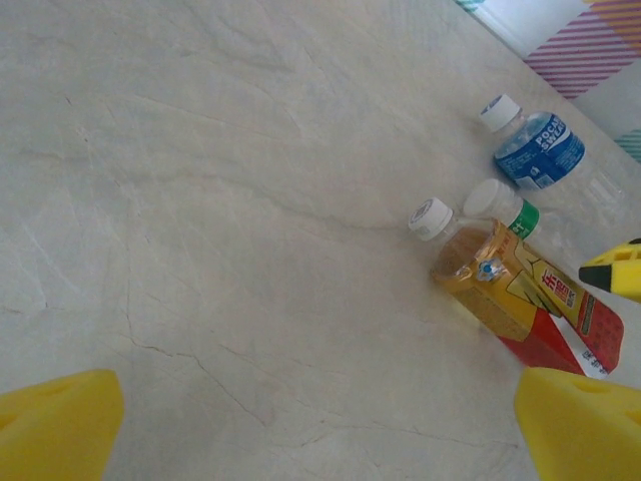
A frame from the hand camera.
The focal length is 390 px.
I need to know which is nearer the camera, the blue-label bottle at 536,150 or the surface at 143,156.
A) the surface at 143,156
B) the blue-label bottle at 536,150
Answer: A
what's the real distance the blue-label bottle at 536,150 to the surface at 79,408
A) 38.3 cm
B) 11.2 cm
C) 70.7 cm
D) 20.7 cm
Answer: A
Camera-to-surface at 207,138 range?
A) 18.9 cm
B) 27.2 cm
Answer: B
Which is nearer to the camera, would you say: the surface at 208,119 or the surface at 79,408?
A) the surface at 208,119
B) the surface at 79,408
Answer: B
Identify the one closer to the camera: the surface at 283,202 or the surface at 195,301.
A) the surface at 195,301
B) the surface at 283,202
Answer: A
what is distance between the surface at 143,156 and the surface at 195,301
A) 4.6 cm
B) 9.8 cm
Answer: B
